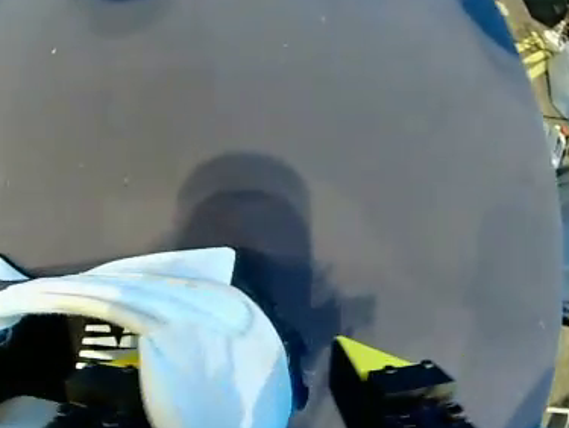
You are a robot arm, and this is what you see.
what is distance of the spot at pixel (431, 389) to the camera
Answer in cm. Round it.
Approximately 7 cm.

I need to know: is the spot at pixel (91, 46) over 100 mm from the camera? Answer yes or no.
Yes.

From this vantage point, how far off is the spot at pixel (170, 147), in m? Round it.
Approximately 0.17 m.

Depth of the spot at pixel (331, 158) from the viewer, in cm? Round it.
Approximately 18 cm.

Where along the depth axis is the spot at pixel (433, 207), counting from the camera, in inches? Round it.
Approximately 7 in.

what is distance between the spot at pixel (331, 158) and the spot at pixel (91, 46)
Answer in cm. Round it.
Approximately 18 cm.

